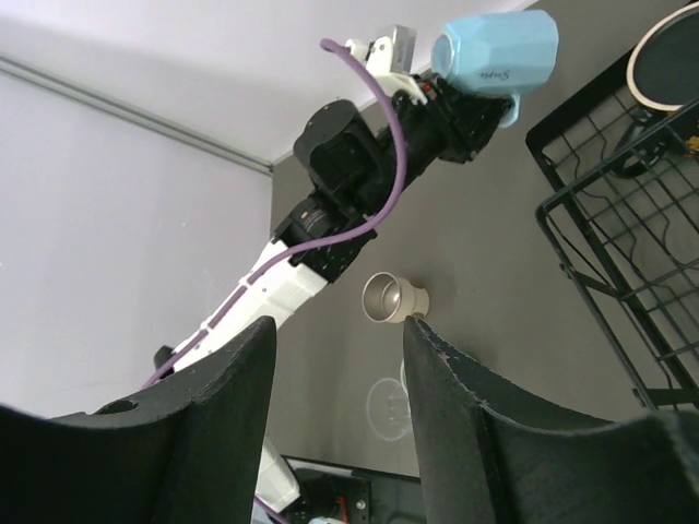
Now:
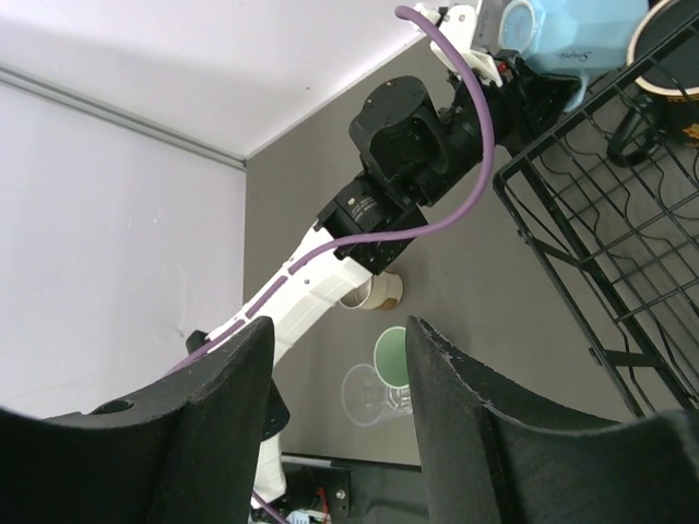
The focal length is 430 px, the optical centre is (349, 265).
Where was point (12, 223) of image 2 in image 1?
[49, 225]
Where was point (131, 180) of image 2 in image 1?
[161, 184]
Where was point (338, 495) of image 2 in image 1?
[358, 505]
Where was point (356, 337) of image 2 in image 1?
[380, 349]
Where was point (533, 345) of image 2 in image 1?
[562, 368]
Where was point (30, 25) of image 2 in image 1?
[73, 35]
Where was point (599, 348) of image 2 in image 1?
[642, 388]
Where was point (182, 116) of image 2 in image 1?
[213, 122]
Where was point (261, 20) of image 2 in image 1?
[296, 32]
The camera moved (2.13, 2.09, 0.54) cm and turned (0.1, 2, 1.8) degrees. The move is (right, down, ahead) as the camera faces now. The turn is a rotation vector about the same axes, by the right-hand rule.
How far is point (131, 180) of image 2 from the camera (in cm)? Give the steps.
Same point in image 1: (161, 184)
Lens distortion: small
Without the rotation = (161, 184) rotated by (-0.1, -2, -1.8) degrees = (140, 190)
Parallax in y = 190 - 180 = 10 px
Pixels from centre = 190 - 265 = -75 px
Depth = (focal length * move down - pixels from centre * move ahead) / parallax = (430 * 2.09 - (-75) * 0.54) / 10 = (898.7 - (-40.5)) / 10 = 939.2 / 10 = 93.9 cm
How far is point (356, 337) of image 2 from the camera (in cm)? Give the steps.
Same point in image 1: (380, 349)
Lens distortion: small
Without the rotation = (380, 349) rotated by (-0.1, -2, -1.8) degrees = (368, 349)
Parallax in x = 368 - 356 = 12 px
Pixels from centre = 368 - 349 = 19 px
Depth = (focal length * move right - pixels from centre * move ahead) / parallax = (430 * 2.13 - 19 * 0.54) / 12 = (915.9 - 10.26) / 12 = 905.64 / 12 = 75.5 cm
